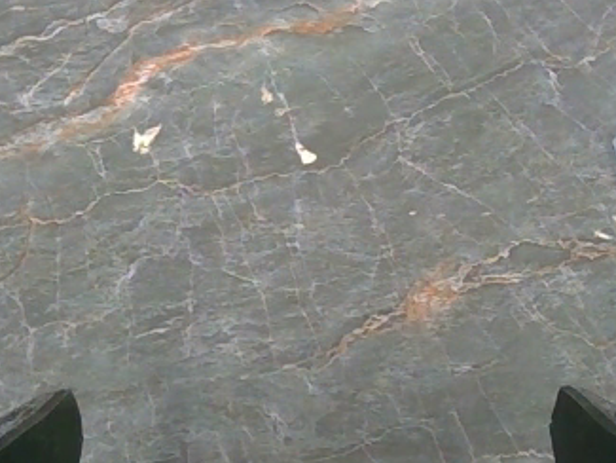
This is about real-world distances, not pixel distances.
Question: What is the distance between the spot at (x=61, y=169) and the spot at (x=198, y=101), measured point to point? Round it.
Answer: 4 cm

Question: What is the distance between the spot at (x=531, y=376) and the spot at (x=199, y=279), measured point to point?
Options: 9 cm | 5 cm
Answer: 9 cm

Question: What is the distance between the spot at (x=497, y=205) and the spot at (x=120, y=173), measured point to point?
Options: 26 cm | 7 cm | 17 cm | 11 cm
Answer: 11 cm

Question: I want to know how far the spot at (x=497, y=205) is from the camera.
Options: 48 cm | 23 cm
Answer: 23 cm

Question: How far into the scene is the spot at (x=61, y=169), counting from the camera?
Options: 24 cm | 45 cm
Answer: 24 cm

